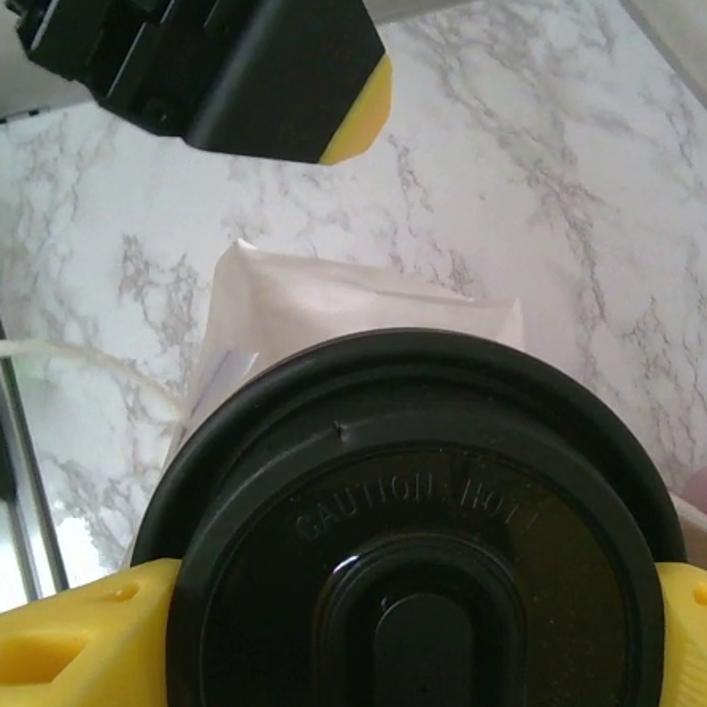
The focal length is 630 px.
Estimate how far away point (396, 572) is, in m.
0.08
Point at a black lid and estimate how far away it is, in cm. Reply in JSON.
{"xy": [415, 558], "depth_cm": 8.1}
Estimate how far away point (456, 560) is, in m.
0.08
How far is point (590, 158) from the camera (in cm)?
61.9
